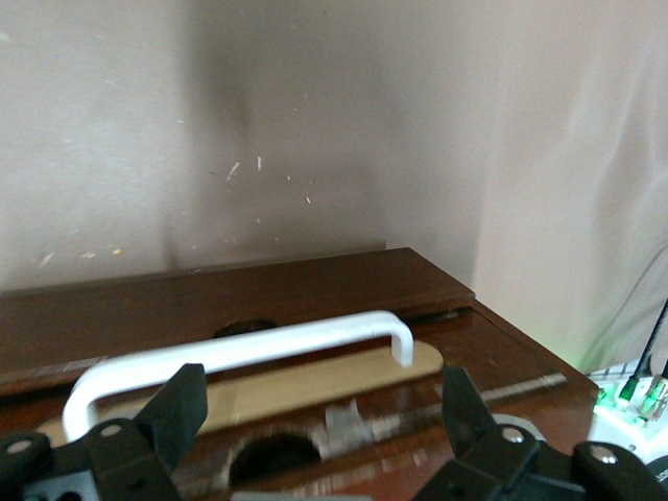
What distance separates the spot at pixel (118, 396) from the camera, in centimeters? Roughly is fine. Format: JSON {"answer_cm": 19}
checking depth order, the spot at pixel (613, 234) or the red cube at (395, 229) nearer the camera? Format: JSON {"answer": null}
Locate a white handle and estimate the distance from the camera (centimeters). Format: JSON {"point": [241, 356], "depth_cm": 19}
